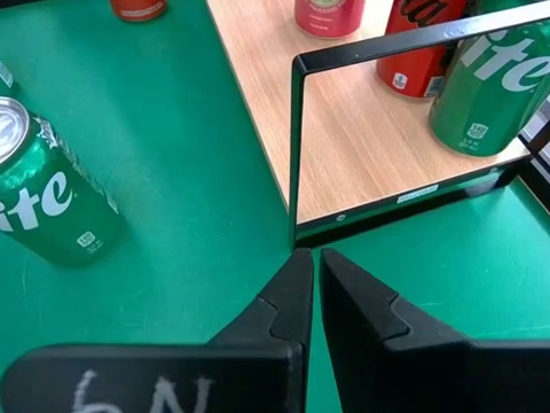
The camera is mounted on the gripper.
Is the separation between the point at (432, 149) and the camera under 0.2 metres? no
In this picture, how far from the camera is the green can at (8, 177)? 19.7 centimetres
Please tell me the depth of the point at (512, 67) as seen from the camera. 20.2 centimetres
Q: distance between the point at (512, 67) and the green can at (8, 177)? 27.9 centimetres
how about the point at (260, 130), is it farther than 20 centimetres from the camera yes
